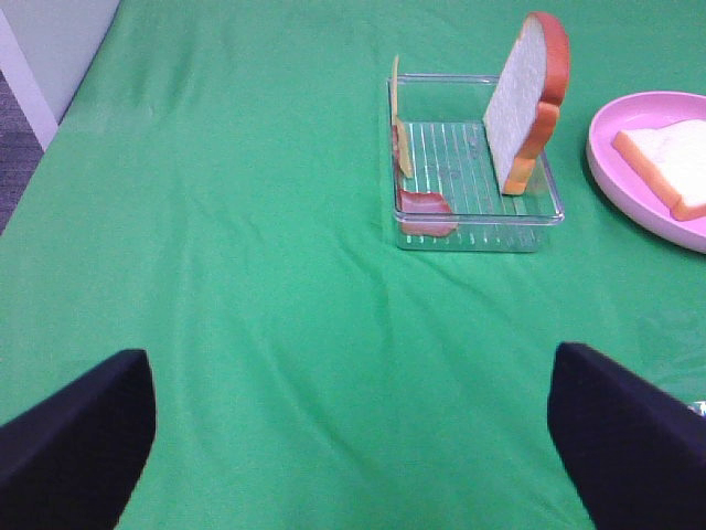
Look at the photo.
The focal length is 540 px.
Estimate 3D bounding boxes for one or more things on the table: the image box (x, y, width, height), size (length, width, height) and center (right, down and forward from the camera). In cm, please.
1. wire dish rack: [391, 74, 173, 178], [19.0, 13.4, 4.3], [10.3, -9.9, 50.4] cm

